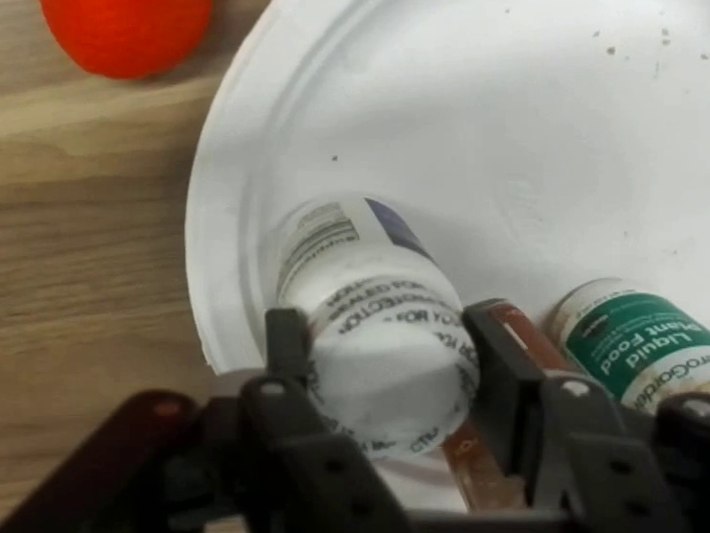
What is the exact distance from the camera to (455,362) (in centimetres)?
16.3

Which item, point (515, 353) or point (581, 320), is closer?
point (515, 353)

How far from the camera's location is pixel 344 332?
6.26 inches

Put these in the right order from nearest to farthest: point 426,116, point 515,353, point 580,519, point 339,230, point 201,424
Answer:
point 580,519, point 201,424, point 515,353, point 339,230, point 426,116

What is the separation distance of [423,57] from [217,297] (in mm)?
97

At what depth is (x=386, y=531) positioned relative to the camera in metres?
0.085

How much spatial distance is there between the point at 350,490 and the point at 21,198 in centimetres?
17.0

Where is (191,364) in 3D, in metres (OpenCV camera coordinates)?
(-0.058, 0.035, 0.245)

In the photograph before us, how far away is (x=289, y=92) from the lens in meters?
0.199

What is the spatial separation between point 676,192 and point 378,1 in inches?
4.75

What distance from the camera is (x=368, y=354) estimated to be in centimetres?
15.9

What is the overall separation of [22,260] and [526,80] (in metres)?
0.172

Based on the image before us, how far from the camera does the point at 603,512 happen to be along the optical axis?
93mm

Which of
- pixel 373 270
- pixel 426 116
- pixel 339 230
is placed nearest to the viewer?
pixel 373 270

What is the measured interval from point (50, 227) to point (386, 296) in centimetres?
12.2

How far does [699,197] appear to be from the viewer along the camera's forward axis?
0.819 ft

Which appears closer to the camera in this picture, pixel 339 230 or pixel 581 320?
pixel 339 230

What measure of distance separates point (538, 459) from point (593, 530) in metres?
0.042

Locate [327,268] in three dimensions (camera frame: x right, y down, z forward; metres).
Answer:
(-0.007, 0.001, 0.180)

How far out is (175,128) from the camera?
0.705 ft

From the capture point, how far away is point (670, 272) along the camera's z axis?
0.850 ft

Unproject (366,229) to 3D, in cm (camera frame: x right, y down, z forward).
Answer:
(0.3, -1.0, 19.8)

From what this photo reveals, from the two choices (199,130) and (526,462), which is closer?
(526,462)
